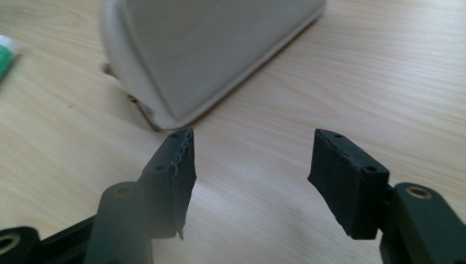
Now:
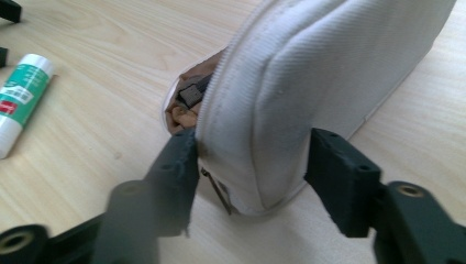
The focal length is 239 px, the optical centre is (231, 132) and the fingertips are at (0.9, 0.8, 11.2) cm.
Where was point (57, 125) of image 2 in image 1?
[20, 90]
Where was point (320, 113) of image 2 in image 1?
[199, 34]
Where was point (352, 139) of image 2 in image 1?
[255, 74]
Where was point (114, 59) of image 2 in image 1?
[72, 39]
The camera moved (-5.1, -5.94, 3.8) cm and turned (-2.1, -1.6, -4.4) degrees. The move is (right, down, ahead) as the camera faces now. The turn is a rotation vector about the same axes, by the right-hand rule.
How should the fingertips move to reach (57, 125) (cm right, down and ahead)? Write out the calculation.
Same point in image 1: (20, 90)
Lens distortion: small
Corrected for the turn = (20, 90) rotated by (2.1, 1.6, 4.4) degrees = (34, 66)
Parallax in y = 66 - 125 = -59 px
Pixels from centre = 66 - 132 = -66 px
Depth = (focal length * move down - pixels from centre * move ahead) / parallax = (239 * (-5.94) - (-66) * 3.8) / (-59) = (-1419.66 - (-250.8)) / (-59) = -1168.86 / (-59) = 19.8 cm
Right of the camera: about -14.6 cm
Down from the camera: about -0.6 cm
From the fingertips = (right, down, depth) - fingertips = (-14.6, -0.6, 19.8) - (0.9, 0.8, 11.2) = (-15.5, -1.4, 8.6) cm
Is that point where the fingertips would close? no
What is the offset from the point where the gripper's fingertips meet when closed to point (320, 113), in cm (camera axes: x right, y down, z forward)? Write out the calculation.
Same point in image 1: (199, 34)
Lens distortion: small
Corrected for the turn = (199, 34) rotated by (2.1, 1.6, 4.4) degrees = (213, 22)
Parallax in x = 213 - 320 = -107 px
Pixels from centre = 213 - 231 = -18 px
Depth = (focal length * move right - pixels from centre * move ahead) / parallax = (239 * (-5.1) - (-18) * 3.8) / (-107) = (-1218.9 - (-68.4)) / (-107) = -1150.5 / (-107) = 10.8 cm
Right of the camera = (x - centre x) * depth / focal length = (320 - 231) * 10.8 / 239 = 4.0 cm
Down from the camera = (y - centre y) * depth / focal length = (113 - 132) * 10.8 / 239 = -0.9 cm
From the fingertips = (right, down, depth) - fingertips = (4.0, -0.9, 10.8) - (0.9, 0.8, 11.2) = (3.1, -1.7, -0.4) cm
Is that point where the fingertips would close? maybe
